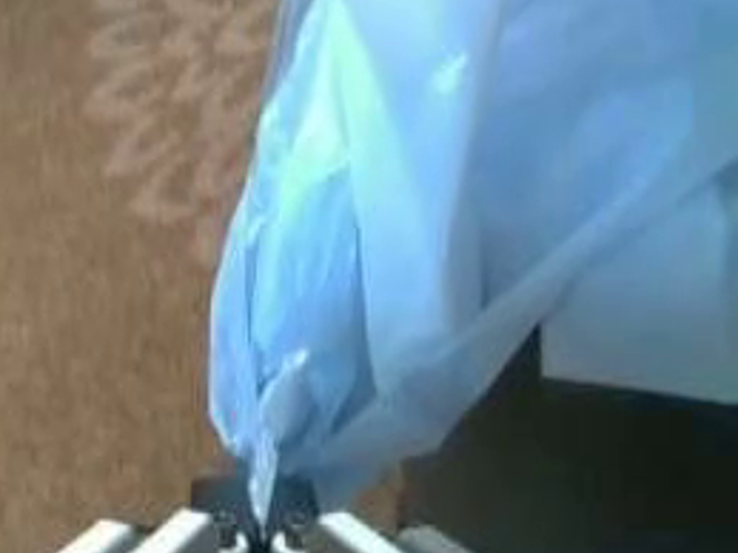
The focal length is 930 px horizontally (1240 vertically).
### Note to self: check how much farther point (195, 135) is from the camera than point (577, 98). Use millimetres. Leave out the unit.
403

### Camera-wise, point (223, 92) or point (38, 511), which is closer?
point (38, 511)

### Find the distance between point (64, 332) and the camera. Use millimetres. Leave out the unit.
526

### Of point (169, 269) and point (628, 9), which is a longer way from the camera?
point (169, 269)

